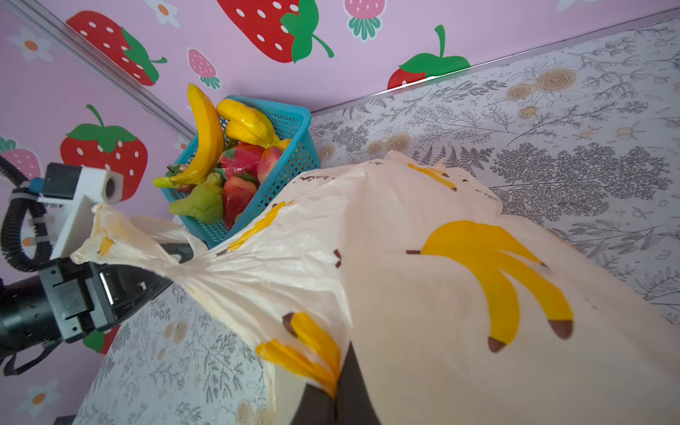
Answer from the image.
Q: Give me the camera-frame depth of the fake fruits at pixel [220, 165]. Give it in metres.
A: The fake fruits at pixel [220, 165] sits about 0.486 metres away.
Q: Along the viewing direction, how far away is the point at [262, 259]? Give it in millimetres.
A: It's about 128 millimetres away.
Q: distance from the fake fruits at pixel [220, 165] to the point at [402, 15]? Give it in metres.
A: The distance is about 0.414 metres.
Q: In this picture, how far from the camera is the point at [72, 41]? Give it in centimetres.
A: I'd estimate 55.3 centimetres.
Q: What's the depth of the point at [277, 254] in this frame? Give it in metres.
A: Its depth is about 0.130 metres.
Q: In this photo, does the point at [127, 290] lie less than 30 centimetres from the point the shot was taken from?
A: yes
